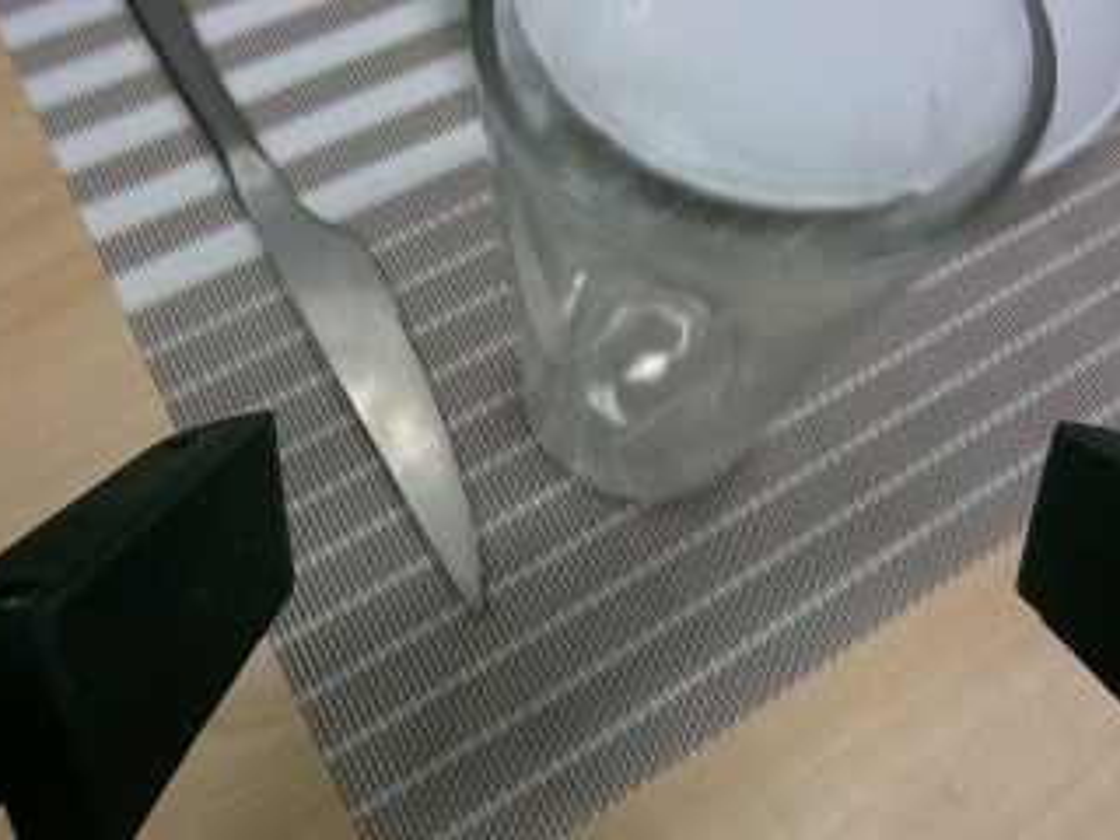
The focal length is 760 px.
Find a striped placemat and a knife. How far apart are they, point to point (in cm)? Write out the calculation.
Striped placemat: pixel (824, 579), depth: about 17.2 cm
Knife: pixel (372, 334), depth: about 18.2 cm
Difference across the image: about 12.0 cm
Depth difference = 18.2 - 17.2 = 1.0 cm
Straight-line distance = sqrt(difference across the image^2 + depth difference^2) = sqrt(12.0^2 + 1.0^2) = 12.0 cm
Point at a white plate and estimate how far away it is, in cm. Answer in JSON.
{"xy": [1090, 71], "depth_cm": 20.3}
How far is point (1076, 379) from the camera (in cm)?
19.0
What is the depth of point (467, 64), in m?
0.21
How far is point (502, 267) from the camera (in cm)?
19.3
